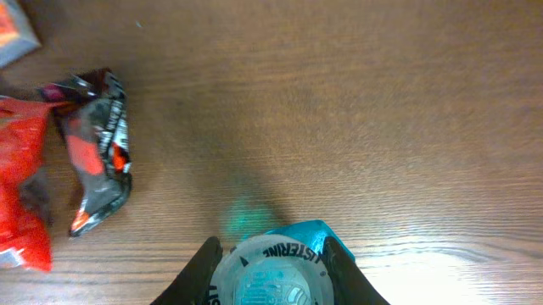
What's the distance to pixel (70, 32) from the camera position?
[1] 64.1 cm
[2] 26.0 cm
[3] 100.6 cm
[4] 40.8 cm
[2] 26.0 cm
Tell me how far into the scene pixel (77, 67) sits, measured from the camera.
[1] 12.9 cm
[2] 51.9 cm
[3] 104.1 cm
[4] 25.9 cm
[4] 25.9 cm
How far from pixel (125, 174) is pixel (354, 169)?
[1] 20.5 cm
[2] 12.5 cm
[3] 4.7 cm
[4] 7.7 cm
[1] 20.5 cm
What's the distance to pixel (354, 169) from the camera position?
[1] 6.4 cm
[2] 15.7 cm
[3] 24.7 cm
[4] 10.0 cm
[3] 24.7 cm
